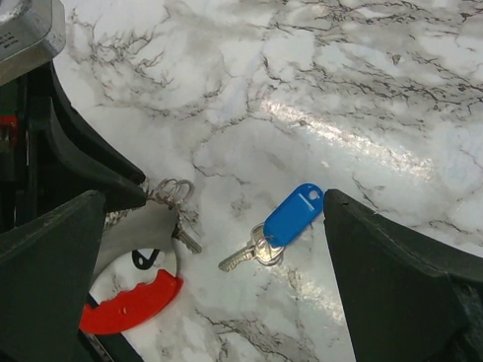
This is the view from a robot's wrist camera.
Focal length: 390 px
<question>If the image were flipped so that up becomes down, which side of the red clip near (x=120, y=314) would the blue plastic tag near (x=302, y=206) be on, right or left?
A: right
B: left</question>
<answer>A</answer>
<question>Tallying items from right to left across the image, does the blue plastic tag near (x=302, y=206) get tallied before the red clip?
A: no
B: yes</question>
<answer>B</answer>
